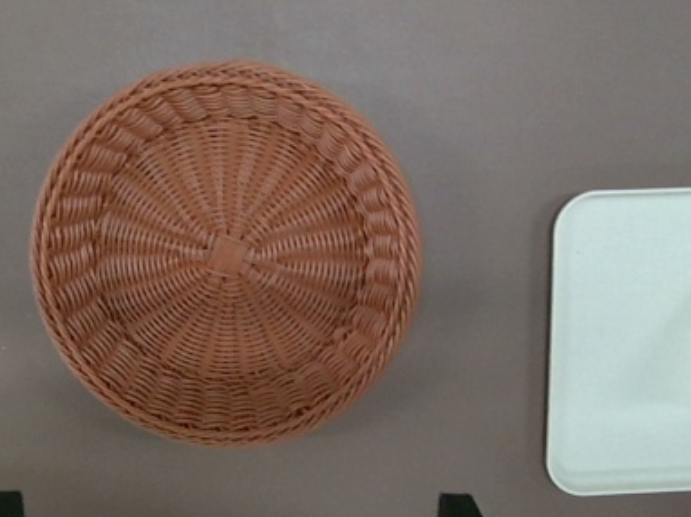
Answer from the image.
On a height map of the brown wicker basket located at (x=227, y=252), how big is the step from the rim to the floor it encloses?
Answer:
4.5cm
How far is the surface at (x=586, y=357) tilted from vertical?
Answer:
90 deg
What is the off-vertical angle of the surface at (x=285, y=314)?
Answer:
89 deg
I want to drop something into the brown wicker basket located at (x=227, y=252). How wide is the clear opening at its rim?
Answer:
27.3cm
